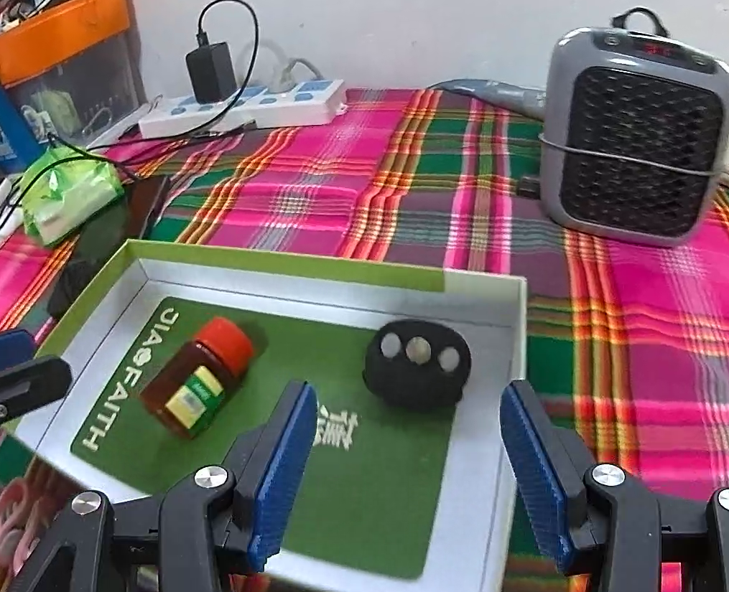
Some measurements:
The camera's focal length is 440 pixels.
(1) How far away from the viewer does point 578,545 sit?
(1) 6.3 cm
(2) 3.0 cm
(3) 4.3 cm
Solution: 1
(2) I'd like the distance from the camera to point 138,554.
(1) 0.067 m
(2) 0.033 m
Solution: 1
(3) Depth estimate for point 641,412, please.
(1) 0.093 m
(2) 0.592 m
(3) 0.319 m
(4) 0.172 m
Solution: 4
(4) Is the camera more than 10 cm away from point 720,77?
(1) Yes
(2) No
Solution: 1
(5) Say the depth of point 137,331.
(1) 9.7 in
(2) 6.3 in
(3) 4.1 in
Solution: 1
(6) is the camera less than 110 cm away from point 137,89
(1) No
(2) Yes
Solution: 2
